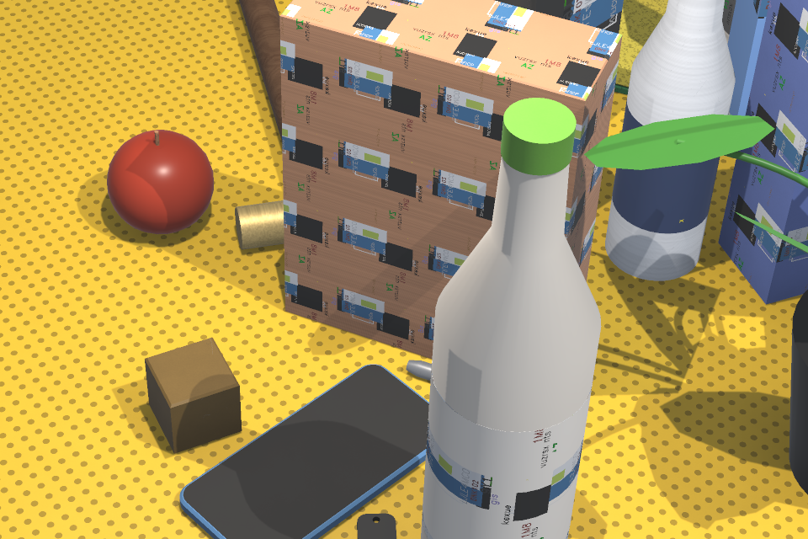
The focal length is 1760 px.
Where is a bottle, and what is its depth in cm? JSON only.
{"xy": [513, 353], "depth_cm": 77.2}
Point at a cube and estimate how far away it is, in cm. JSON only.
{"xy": [194, 395], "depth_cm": 95.7}
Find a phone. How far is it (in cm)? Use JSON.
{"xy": [315, 462], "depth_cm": 96.7}
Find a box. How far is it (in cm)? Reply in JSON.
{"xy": [418, 146], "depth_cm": 93.3}
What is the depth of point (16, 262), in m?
1.086
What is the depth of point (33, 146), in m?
1.167
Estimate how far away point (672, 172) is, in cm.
103.2
